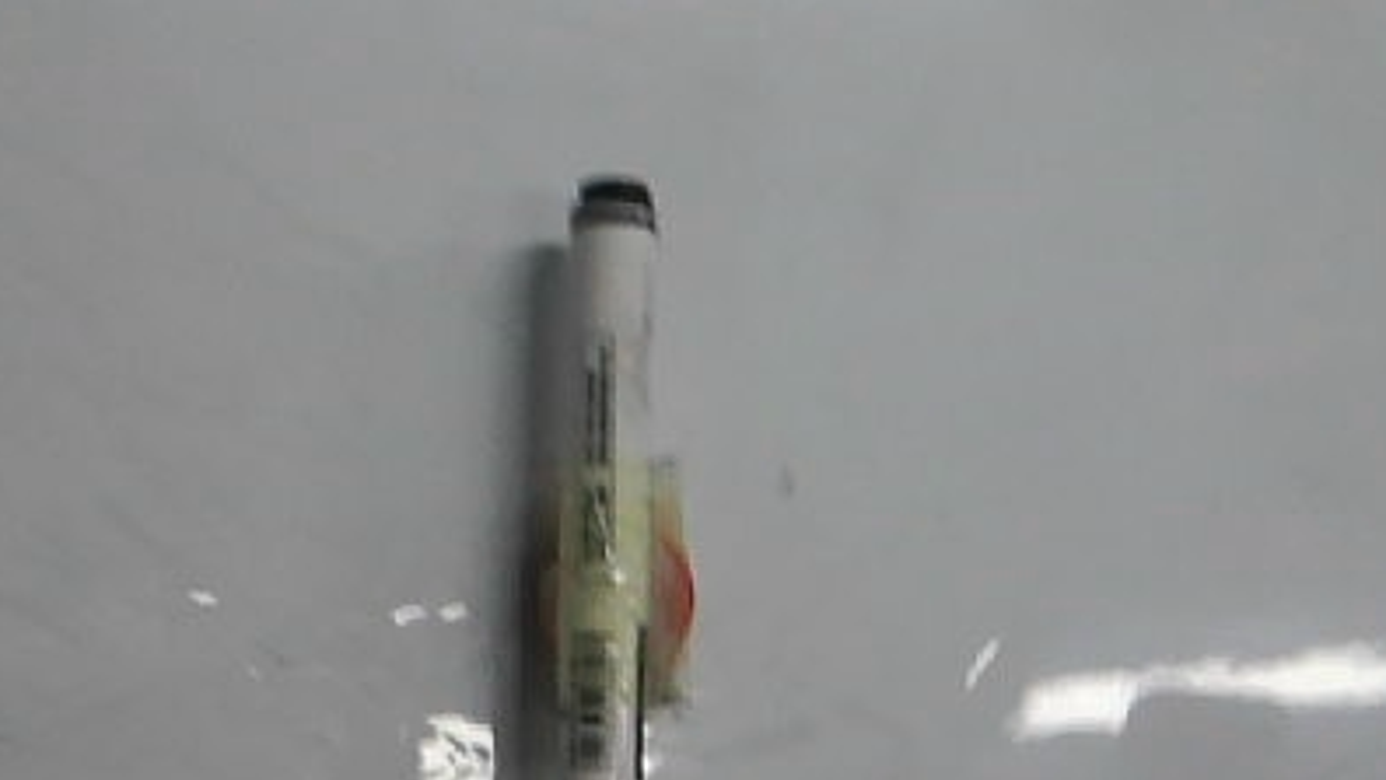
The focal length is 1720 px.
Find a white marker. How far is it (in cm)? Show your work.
Pixel: (607, 540)
Edges: (558, 570), (649, 570)
Size in pixels = 649 − 558 = 91 px
Physical size ≈ 1.6 cm
Depth = focal length × physical size / size in pixels = 1720 × 1.6 / 91 = 30.2 cm
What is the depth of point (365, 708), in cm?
29.0
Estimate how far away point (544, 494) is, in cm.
30.4
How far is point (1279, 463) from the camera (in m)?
0.378
